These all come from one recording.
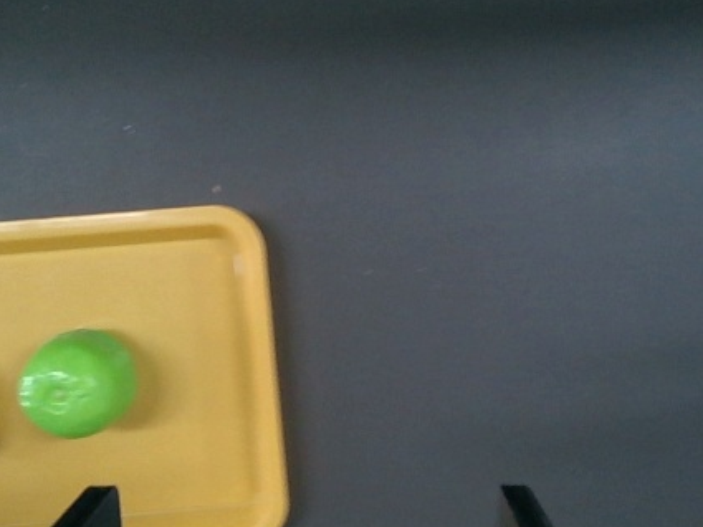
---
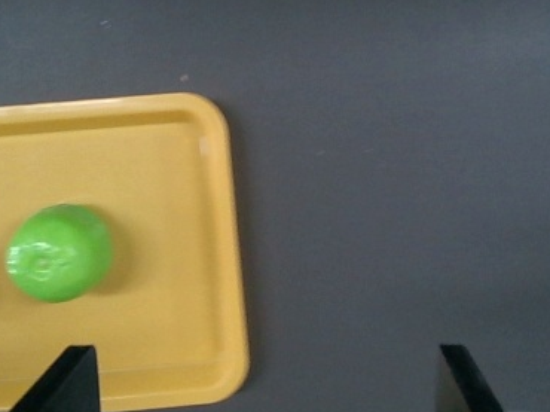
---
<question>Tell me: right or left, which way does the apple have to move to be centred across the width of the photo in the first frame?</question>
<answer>right</answer>
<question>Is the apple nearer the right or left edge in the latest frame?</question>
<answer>left</answer>
